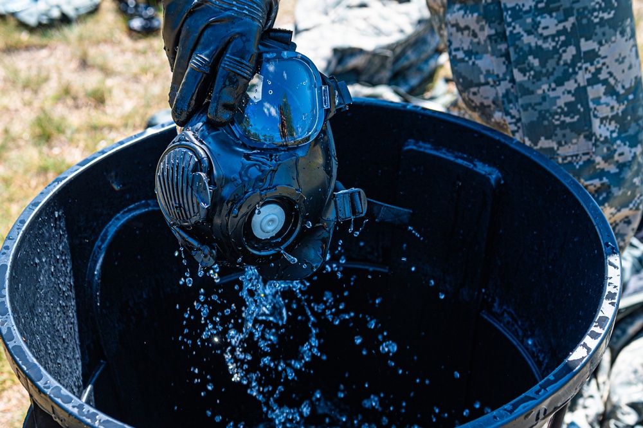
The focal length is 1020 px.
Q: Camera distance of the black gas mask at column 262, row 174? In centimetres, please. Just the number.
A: 93.8
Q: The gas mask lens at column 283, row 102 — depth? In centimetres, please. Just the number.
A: 94.4
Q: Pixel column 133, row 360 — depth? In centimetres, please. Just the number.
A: 121.6
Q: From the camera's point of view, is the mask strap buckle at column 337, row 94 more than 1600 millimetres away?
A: No.
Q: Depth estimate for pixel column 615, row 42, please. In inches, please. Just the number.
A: 52.2
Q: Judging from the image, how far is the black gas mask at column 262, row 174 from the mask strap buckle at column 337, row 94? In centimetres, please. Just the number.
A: 12.3
